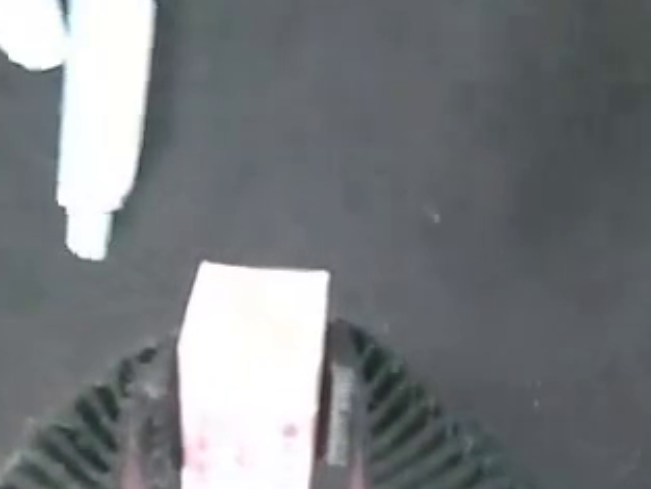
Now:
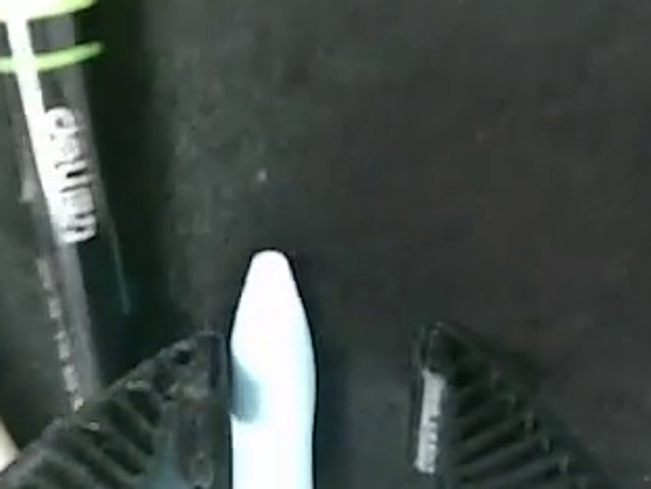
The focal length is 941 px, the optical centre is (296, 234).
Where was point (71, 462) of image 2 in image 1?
on the gripper
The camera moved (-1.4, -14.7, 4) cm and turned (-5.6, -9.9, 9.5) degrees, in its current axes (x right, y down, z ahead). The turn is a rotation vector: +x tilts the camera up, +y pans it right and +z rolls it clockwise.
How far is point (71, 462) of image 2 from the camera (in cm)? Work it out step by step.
Match in image 1: it moves with the camera, so can't triangulate
Estimated depth ≈ 10.3 cm
